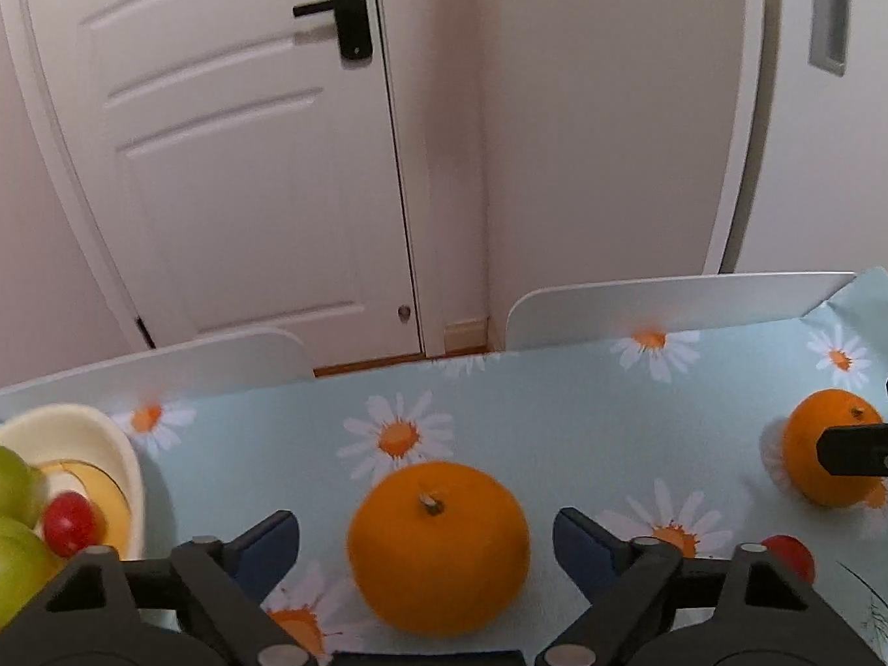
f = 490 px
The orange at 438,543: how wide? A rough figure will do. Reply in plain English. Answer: To grasp the orange at 438,543, the gripper must open about 6 centimeters.
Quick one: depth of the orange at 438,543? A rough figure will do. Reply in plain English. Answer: The distance from the camera to the orange at 438,543 is 14 centimeters.
